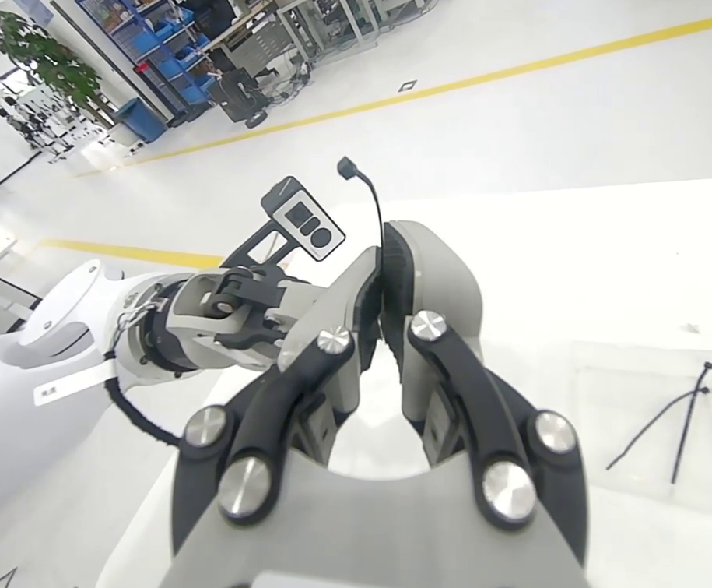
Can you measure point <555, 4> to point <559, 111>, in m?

About 1.276 m, straight-line.

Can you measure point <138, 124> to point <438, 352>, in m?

About 5.940 m, straight-line.

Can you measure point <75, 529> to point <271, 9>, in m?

About 4.220 m, straight-line.

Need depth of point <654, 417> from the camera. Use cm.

About 26.6 cm from the camera.

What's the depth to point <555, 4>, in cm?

Close to 200.0 cm.

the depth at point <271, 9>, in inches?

Roughly 128.4 in.

